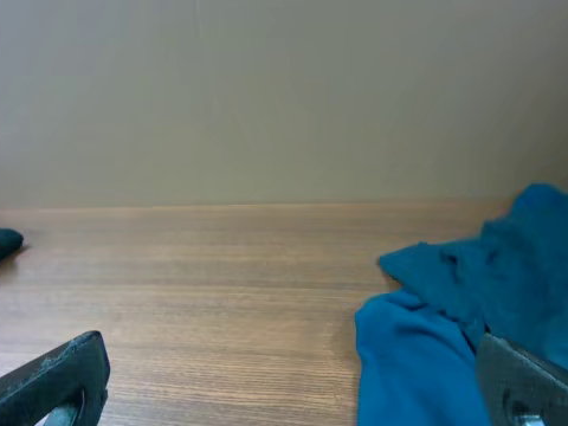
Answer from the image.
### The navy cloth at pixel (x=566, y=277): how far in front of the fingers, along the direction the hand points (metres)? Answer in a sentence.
The along-axis distance from the fingertips to the navy cloth at pixel (x=566, y=277) works out to 0.235 metres.

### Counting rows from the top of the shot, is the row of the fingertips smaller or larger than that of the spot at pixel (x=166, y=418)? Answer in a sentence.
The row number is smaller for the fingertips.

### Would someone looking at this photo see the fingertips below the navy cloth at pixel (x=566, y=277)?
Yes.

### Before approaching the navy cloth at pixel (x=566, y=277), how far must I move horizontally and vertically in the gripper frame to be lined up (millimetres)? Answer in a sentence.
To center the navy cloth at pixel (x=566, y=277) on the tool axis, the gripper moves 252 millimetres to the right and 137 millimetres down.

